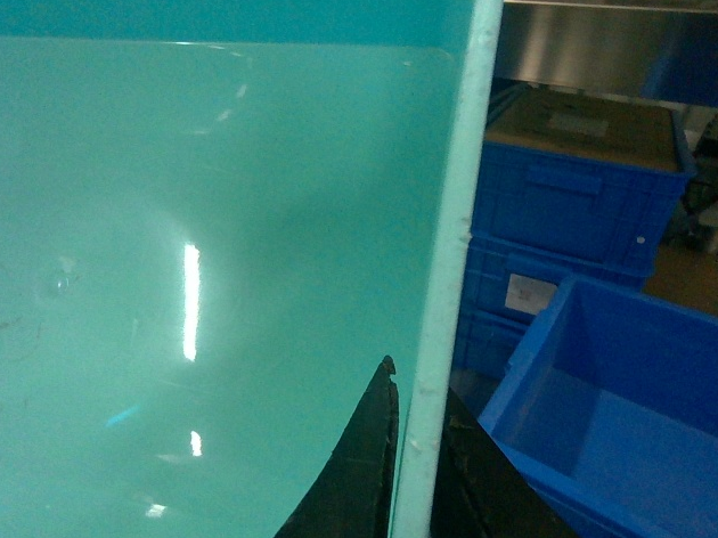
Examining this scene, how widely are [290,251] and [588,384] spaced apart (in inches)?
26.12

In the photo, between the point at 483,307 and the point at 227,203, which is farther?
the point at 483,307

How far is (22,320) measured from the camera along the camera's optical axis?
0.585ft

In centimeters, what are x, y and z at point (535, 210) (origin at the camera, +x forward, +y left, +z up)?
(75.1, -29.2, 9.7)

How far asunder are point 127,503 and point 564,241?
73.6 centimetres

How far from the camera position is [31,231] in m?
0.18

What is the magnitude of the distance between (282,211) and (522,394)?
0.44 meters

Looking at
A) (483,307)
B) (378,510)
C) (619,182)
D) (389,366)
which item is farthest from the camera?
(483,307)

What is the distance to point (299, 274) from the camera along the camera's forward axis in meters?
0.16

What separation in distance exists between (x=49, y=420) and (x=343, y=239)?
131 millimetres

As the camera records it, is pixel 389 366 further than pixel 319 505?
Yes

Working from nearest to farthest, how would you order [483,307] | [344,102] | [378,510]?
[378,510] → [344,102] → [483,307]

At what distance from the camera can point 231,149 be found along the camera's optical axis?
0.17 metres

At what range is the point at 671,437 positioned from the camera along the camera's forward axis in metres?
0.63

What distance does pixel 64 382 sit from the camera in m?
0.18

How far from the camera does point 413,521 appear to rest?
6.6 centimetres

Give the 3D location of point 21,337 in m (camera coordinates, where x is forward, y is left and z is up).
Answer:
(0.177, 0.131, -0.027)

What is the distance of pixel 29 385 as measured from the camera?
17.5 cm

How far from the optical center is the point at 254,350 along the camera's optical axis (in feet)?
0.54

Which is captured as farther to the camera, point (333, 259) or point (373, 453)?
point (333, 259)

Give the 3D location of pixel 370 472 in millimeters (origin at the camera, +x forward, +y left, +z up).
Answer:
(68, -2, -31)

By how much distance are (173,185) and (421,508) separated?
151mm

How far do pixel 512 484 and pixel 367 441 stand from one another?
2.3 cm
